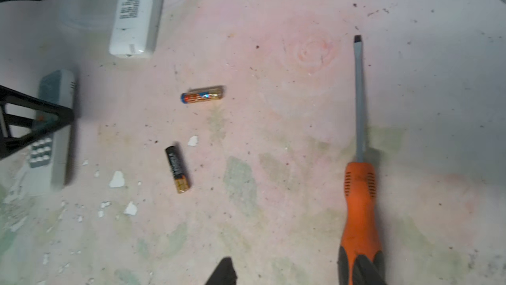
Q: If someone who confuses left with right were asked to point at the object on the right here, which would they point at, the orange-gold battery at pixel (203, 96) or the orange screwdriver at pixel (360, 211)?
A: the orange-gold battery
Q: A horizontal line sweeps down the photo from the top edge. Which of the black battery at pixel (177, 175) or the orange-gold battery at pixel (203, 96) does it touch first?
A: the orange-gold battery
Q: To drag the orange screwdriver at pixel (360, 211) away from the black battery at pixel (177, 175), should I pull it leftward in the picture?
A: no
Q: Pushing it toward the image centre, which direction does the black battery at pixel (177, 175) go: right or left?
A: right
